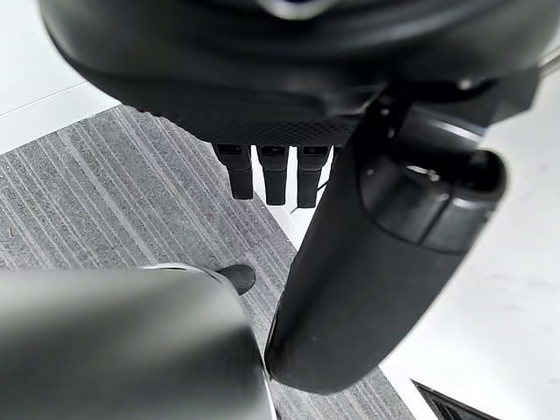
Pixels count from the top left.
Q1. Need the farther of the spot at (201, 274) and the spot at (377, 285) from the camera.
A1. the spot at (201, 274)

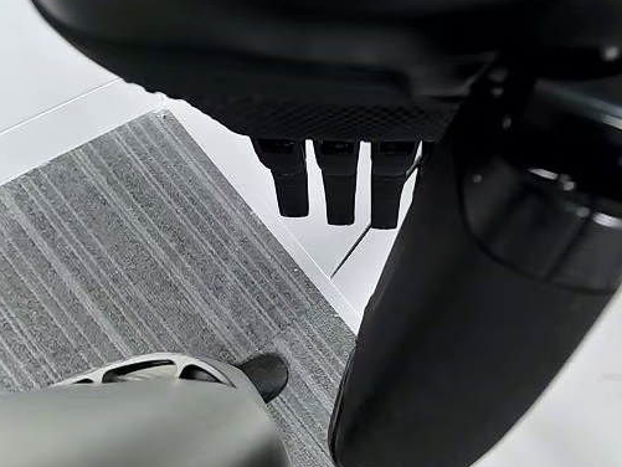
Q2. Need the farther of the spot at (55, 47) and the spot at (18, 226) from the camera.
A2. the spot at (18, 226)

